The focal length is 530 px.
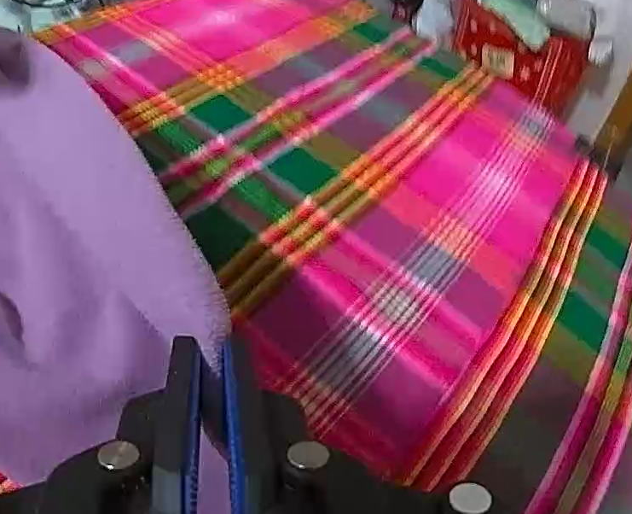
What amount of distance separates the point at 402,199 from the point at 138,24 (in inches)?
10.82

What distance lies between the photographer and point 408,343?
0.260m

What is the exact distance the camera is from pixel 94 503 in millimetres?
68

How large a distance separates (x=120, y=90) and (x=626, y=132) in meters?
1.234

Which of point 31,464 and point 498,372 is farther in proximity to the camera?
point 498,372

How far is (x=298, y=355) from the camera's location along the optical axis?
244 millimetres

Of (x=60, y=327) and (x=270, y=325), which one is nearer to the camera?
(x=60, y=327)

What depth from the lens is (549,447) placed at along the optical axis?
23.8cm

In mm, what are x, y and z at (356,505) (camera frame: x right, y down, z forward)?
(7, 37, 73)

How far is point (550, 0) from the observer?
0.887 m

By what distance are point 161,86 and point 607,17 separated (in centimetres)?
99.6

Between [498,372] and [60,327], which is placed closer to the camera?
[60,327]

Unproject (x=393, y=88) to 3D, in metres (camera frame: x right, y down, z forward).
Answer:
(0.065, -0.132, 0.401)

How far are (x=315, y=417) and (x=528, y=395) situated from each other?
4.55 inches

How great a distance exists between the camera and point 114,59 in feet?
1.198

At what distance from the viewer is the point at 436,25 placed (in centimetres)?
118.9

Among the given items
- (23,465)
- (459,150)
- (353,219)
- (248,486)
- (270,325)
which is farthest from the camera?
(459,150)

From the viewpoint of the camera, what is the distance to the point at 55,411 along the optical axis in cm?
18.5

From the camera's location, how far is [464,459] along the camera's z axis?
22.7 centimetres

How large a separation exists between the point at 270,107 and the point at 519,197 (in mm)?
187

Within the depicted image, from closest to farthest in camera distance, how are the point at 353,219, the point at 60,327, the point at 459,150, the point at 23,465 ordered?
the point at 23,465
the point at 60,327
the point at 353,219
the point at 459,150

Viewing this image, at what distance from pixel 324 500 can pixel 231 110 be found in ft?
1.016

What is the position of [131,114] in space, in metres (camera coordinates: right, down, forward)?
(-0.122, -0.095, 0.327)
